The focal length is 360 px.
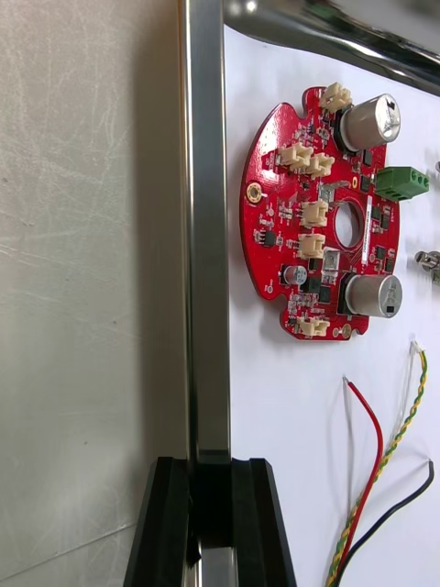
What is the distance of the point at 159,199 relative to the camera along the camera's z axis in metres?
0.117

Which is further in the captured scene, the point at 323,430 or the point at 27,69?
the point at 323,430

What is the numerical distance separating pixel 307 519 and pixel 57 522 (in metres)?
0.111

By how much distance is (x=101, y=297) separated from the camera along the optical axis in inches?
4.30

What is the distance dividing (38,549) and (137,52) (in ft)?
0.498

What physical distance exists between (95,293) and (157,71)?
0.073m

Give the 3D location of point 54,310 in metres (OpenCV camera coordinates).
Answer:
(-0.045, 0.005, 0.103)

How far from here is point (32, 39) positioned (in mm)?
97

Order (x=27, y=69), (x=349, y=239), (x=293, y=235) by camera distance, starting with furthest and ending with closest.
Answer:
1. (x=349, y=239)
2. (x=293, y=235)
3. (x=27, y=69)

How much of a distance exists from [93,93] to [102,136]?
0.040 feet

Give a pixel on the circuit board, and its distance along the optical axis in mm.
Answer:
(321, 220), 140 mm

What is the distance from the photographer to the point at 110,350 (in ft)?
0.367

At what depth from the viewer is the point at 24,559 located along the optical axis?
103 mm

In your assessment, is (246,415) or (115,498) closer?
(115,498)

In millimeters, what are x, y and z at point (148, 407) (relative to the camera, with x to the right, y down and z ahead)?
(-21, 38, 119)

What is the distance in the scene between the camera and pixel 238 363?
14.0cm

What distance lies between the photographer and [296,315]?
144 mm

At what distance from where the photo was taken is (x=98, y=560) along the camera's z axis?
11.2 cm
